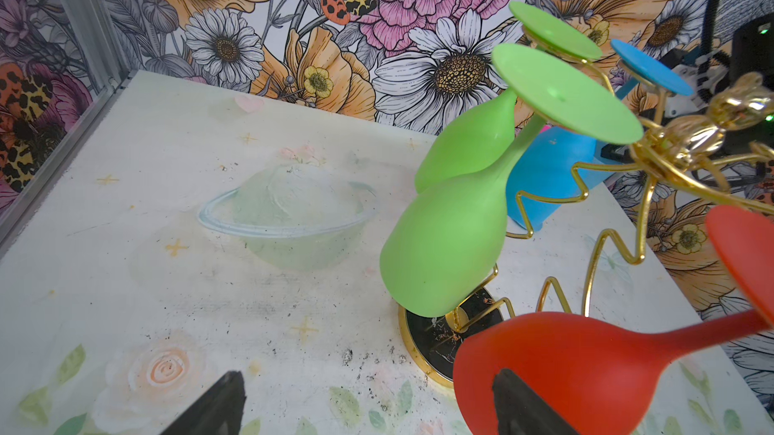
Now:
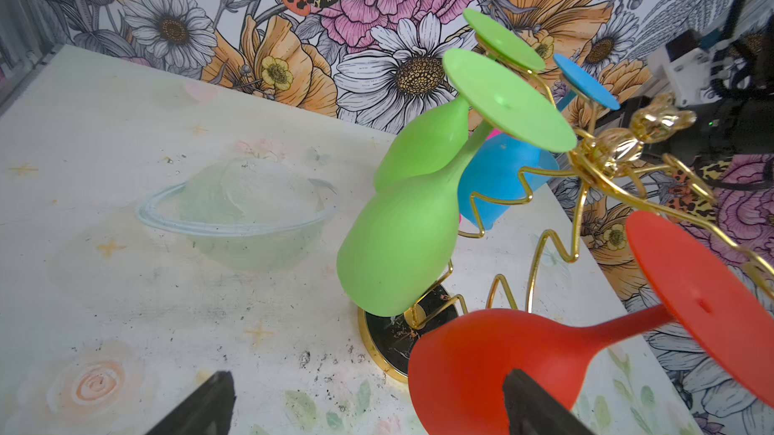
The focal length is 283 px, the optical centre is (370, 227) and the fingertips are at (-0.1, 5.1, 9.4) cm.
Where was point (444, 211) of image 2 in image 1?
[491, 210]
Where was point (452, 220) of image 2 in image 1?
[500, 220]
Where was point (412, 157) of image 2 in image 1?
[455, 156]
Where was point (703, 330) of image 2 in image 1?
out of view
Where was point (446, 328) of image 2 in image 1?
[492, 331]
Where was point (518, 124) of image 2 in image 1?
[574, 117]
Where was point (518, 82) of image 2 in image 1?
[573, 72]
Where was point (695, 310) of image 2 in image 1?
out of view
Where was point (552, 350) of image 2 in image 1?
[614, 358]
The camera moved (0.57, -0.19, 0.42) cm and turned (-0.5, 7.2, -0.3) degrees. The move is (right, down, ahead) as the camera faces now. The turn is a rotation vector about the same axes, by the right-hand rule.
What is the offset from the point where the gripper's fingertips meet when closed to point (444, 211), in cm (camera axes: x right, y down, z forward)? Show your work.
Match in image 1: (491, 210)
Lens distortion: small
Corrected for the turn = (491, 210) rotated by (0.5, -7.2, 0.3) degrees = (451, 209)
Parallax in x = 451 - 444 = 7 px, too small to triangulate
Depth ≈ 18.0 cm
Right of the camera = (x - centre x) * depth / focal length = (444 - 370) * 18.0 / 283 = 4.7 cm
Down from the camera = (y - centre y) * depth / focal length = (211 - 227) * 18.0 / 283 = -1.0 cm
From the fingertips = (right, down, depth) - fingertips = (4.7, -1.0, 18.0) - (-0.1, 5.1, 9.4) = (4.8, -6.1, 8.6) cm
Between the fingers? no
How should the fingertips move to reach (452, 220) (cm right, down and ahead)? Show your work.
Match in image 1: (500, 220)
Lens distortion: small
Corrected for the turn = (500, 220) rotated by (0.5, -7.2, 0.3) degrees = (459, 218)
Parallax in x = 459 - 452 = 7 px, too small to triangulate
Depth ≈ 18.8 cm
Right of the camera = (x - centre x) * depth / focal length = (452 - 370) * 18.8 / 283 = 5.4 cm
Down from the camera = (y - centre y) * depth / focal length = (220 - 227) * 18.8 / 283 = -0.5 cm
From the fingertips = (right, down, depth) - fingertips = (5.4, -0.5, 18.8) - (-0.1, 5.1, 9.4) = (5.5, -5.6, 9.4) cm
Between the fingers? no
